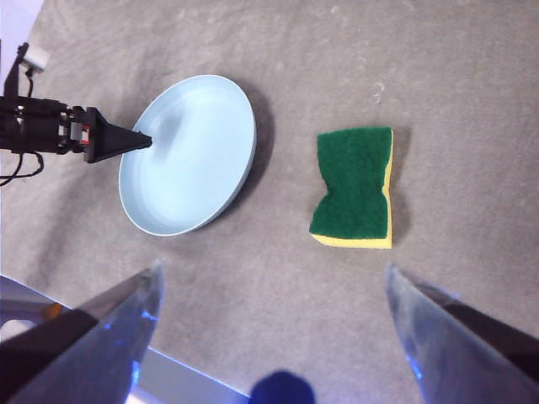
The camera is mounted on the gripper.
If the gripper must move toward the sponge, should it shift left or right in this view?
Right
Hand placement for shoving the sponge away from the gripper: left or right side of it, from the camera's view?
Left
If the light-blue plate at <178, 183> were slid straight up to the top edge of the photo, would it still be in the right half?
No
